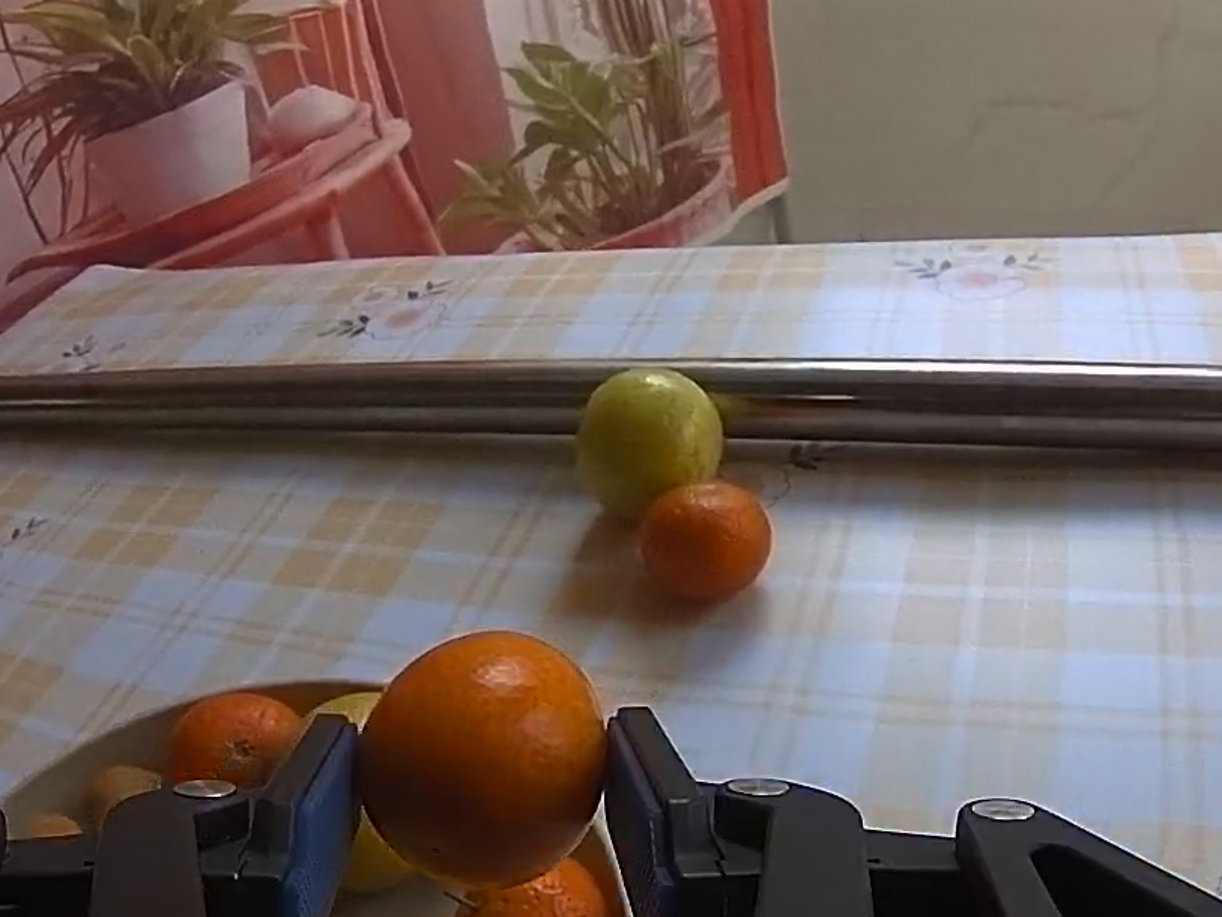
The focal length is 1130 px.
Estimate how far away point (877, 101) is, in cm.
130.9
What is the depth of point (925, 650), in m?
0.282
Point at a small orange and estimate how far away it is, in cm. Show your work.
Location: (704, 538)
Edge pixels: (641, 558), (773, 530)
Size in pixels = sqrt((773 - 641)**2 + (558 - 530)**2) = 135 px
Actual size ~ 3.9 cm
Depth = focal length * actual size / size in pixels = 1130 * 3.9 / 135 = 32.6 cm
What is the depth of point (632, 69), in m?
1.099
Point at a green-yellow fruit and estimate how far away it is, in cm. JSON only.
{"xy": [651, 441], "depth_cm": 33.7}
